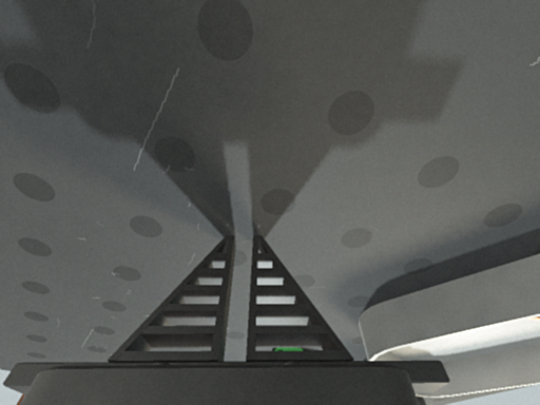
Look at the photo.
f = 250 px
Prompt: Farther one, the spot at pixel (482, 223) or the spot at pixel (322, 18)?
Response: The spot at pixel (482, 223)

Prompt: dist the spot at pixel (20, 287) to the spot at pixel (398, 56)?
Response: 22.5 cm

Prompt: what's the gap in depth from the spot at pixel (503, 68) to the spot at pixel (20, 287)
Response: 8.0 cm

Prompt: What distance separates the spot at pixel (398, 56) from the camera?
Response: 7.2 cm

Prompt: I'm wondering how far the spot at pixel (422, 326) is from the spot at pixel (503, 68).
Response: 12.9 cm

Prompt: For this image, is the spot at pixel (422, 326) less than 32 cm away from the camera?
Response: Yes

